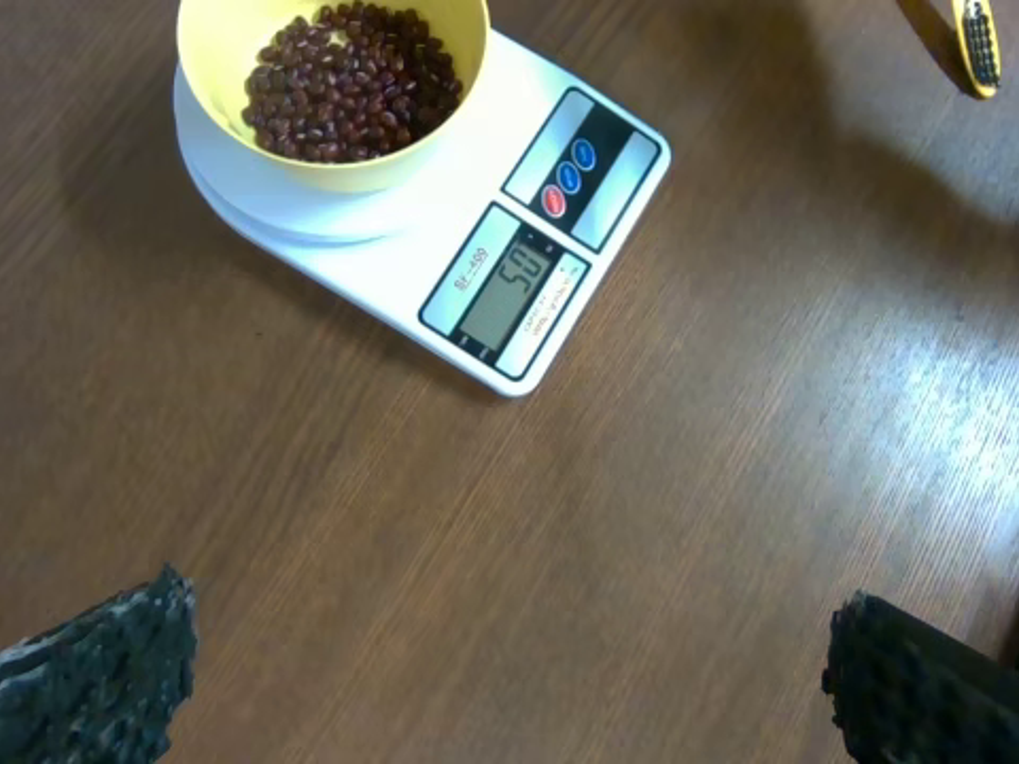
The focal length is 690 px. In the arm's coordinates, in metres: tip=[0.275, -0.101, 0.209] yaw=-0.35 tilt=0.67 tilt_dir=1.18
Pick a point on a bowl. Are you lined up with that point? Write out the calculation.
Bowl: pixel (209, 56)
Where the gripper would land if lowered vertically: (502, 563)
Offset right in the image ≈ -0.121 m
Offset up in the image ≈ 0.198 m
Image right, in the arm's axes = (cos(yaw), sin(yaw)) = (cos(-0.35), sin(-0.35)) = (0.939, -0.343)
Image up, in the arm's axes = (-sin(yaw), cos(yaw)) = (0.343, 0.939)
Move = offset right * image right + offset up * image up = -0.121 * (0.939, -0.343) + 0.198 * (0.343, 0.939) = (-0.046, 0.227) m
New position = tip + move = (0.275, -0.101) + (-0.046, 0.227) = (0.229, 0.126) m
Distance to move = sqrt((-0.046)^2 + 0.227^2) = 0.232 m
Lined up (within 0.02 m)? 0.232 >= 0.02, so no
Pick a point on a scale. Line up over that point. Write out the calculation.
Scale: pixel (468, 253)
Where the gripper would land if lowered vertically: (502, 563)
Offset right in the image ≈ -0.018 m
Offset up in the image ≈ 0.138 m
Image right, in the arm's axes = (cos(yaw), sin(yaw)) = (cos(-0.35), sin(-0.35)) = (0.939, -0.343)
Image up, in the arm's axes = (-sin(yaw), cos(yaw)) = (0.343, 0.939)
Move = offset right * image right + offset up * image up = -0.018 * (0.939, -0.343) + 0.138 * (0.343, 0.939) = (0.030, 0.136) m
New position = tip + move = (0.275, -0.101) + (0.030, 0.136) = (0.305, 0.035) m
Distance to move = sqrt(0.030^2 + 0.136^2) = 0.139 m
Already lined up (within 0.02 m)? 0.139 >= 0.02, so no
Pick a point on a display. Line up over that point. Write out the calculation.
Display: pixel (514, 283)
Where the gripper would land if lowered vertically: (502, 563)
Offset right in the image ≈ 0.003 m
Offset up in the image ≈ 0.126 m
Image right, in the arm's axes = (cos(yaw), sin(yaw)) = (cos(-0.35), sin(-0.35)) = (0.939, -0.343)
Image up, in the arm's axes = (-sin(yaw), cos(yaw)) = (0.343, 0.939)
Move = offset right * image right + offset up * image up = 0.003 * (0.939, -0.343) + 0.126 * (0.343, 0.939) = (0.046, 0.117) m
New position = tip + move = (0.275, -0.101) + (0.046, 0.117) = (0.321, 0.016) m
Distance to move = sqrt(0.046^2 + 0.117^2) = 0.126 m
Already lined up (within 0.02 m)? 0.126 >= 0.02, so no
